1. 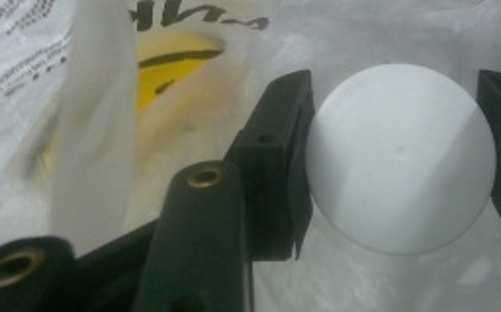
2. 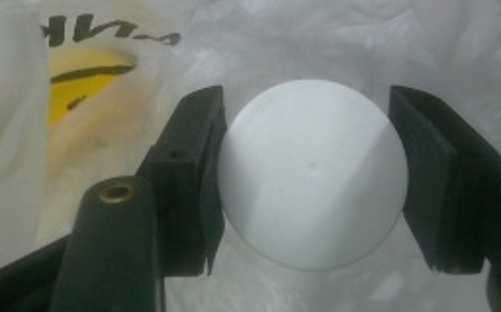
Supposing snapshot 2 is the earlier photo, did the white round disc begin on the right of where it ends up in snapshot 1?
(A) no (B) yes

A

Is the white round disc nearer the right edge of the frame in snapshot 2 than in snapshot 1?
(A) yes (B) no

B

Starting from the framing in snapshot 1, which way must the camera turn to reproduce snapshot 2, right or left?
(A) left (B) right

B

